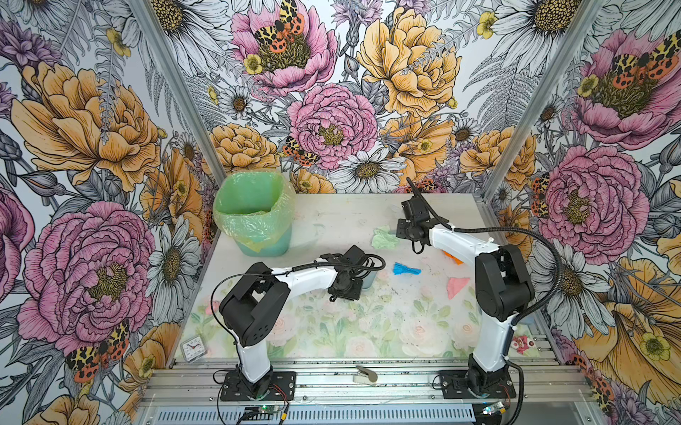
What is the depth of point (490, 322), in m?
0.577
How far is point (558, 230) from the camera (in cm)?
87.4
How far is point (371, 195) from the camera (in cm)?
124.9
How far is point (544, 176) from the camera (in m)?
0.926
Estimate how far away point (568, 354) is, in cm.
83.5
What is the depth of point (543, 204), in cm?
93.1
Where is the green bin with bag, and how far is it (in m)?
(251, 207), 1.060 m
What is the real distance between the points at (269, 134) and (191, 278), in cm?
59.7
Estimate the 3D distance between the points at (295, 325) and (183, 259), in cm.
44.2
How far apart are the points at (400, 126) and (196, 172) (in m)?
0.775
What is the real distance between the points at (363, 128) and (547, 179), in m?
0.662
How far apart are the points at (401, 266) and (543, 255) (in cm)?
48.8
